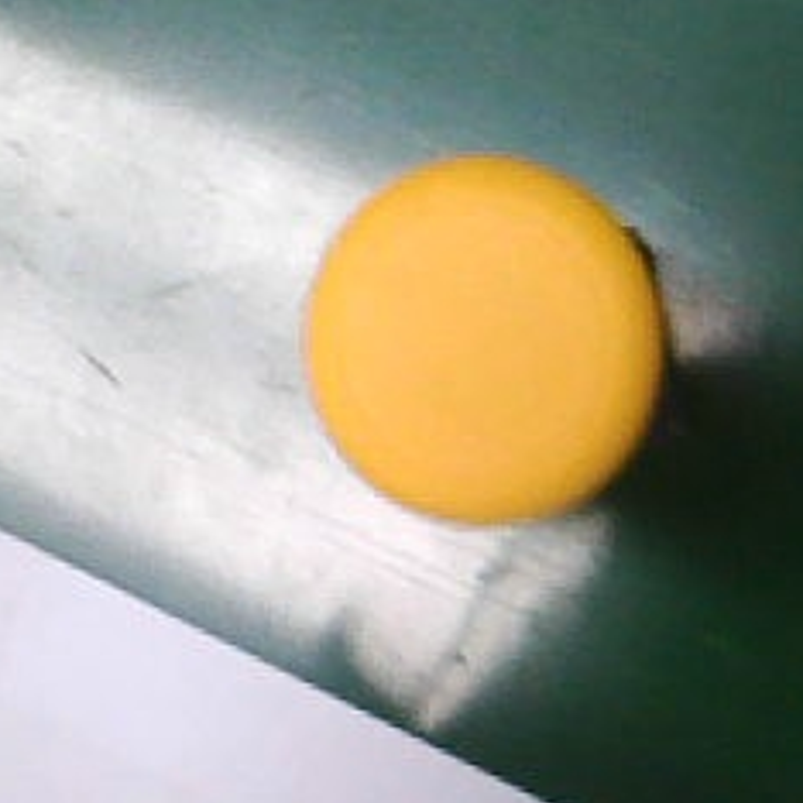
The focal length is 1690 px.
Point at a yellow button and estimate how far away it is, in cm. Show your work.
Pixel: (489, 331)
Edges: (485, 156), (485, 519)
Apparent span = 519 - 156 = 363 px
True span ~ 3.2 cm
Depth = focal length * true span / apparent span = 1690 * 3.2 / 363 = 14.9 cm
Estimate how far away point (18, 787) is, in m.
0.335
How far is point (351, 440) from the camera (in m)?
0.149
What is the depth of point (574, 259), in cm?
14.5
